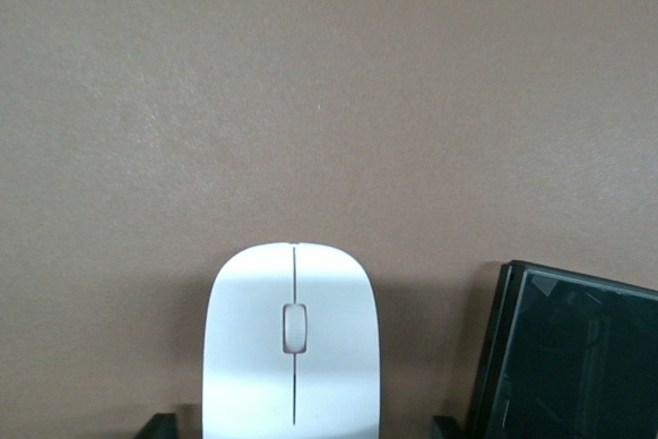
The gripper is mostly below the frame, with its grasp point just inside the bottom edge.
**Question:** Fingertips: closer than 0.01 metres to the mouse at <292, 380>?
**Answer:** No

